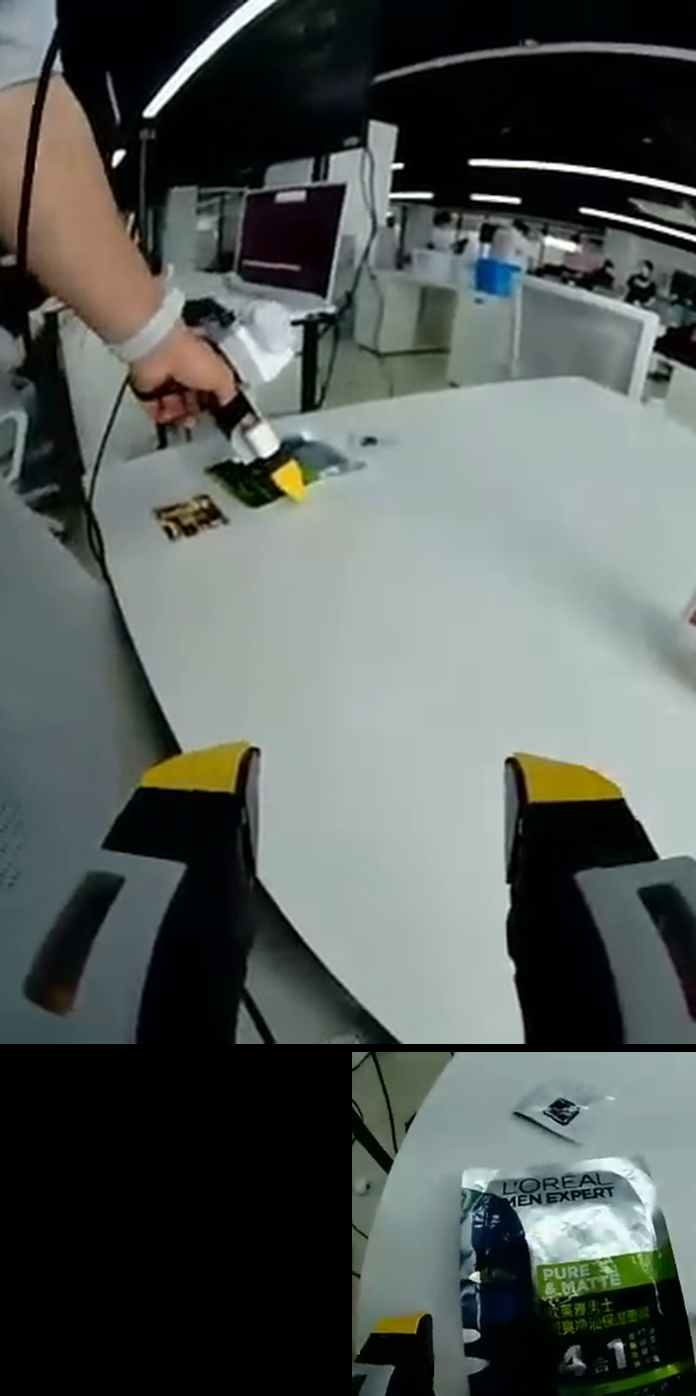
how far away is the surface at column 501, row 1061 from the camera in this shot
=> 22 cm
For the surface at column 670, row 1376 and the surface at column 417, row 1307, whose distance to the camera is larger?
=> the surface at column 417, row 1307
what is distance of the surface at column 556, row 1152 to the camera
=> 16 cm
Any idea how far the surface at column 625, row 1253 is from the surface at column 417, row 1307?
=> 13 cm
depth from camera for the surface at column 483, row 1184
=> 15 cm
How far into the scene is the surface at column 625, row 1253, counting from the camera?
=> 12 cm
